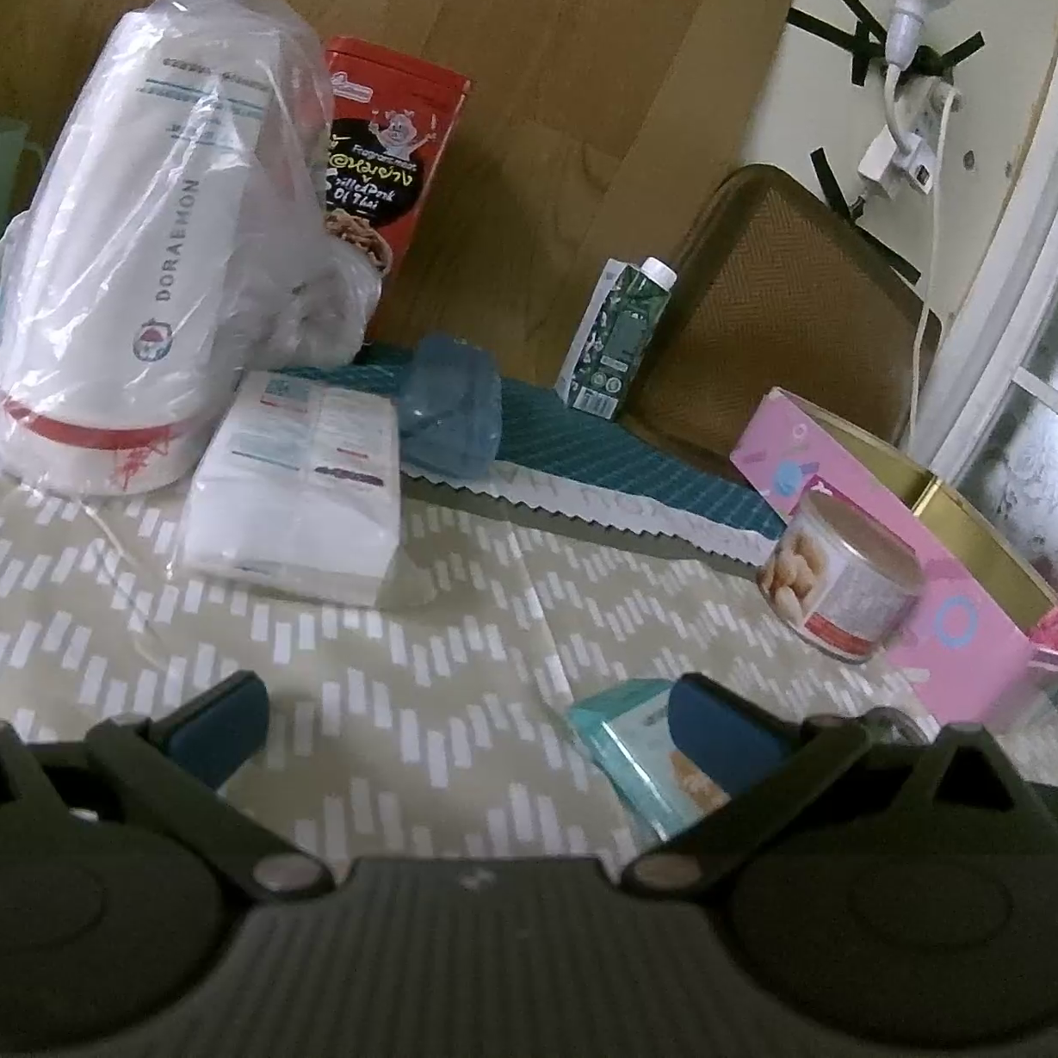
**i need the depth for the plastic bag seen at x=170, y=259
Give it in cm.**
16.1 centimeters.

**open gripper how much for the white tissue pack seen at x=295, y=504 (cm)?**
5.9 centimeters.

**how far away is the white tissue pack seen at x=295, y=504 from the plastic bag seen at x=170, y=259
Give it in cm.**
8.3 centimeters.

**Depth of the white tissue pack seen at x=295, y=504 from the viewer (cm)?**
16.7 centimeters.

